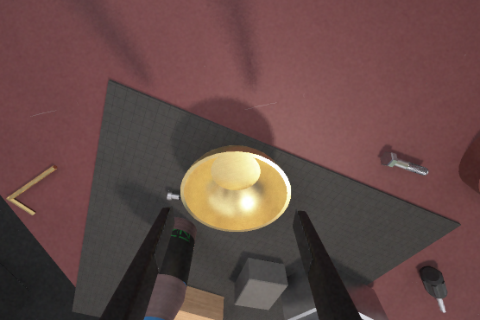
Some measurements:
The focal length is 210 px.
measured fingertip distance to the spot at (213, 134): 82 millimeters
gripper move to the tray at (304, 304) (L/R, U/D, F/B): right: 88 millimeters; down: 207 millimeters; forward: 50 millimeters
fingertip approach offset of the bolt at (394, 161): 70 millimeters
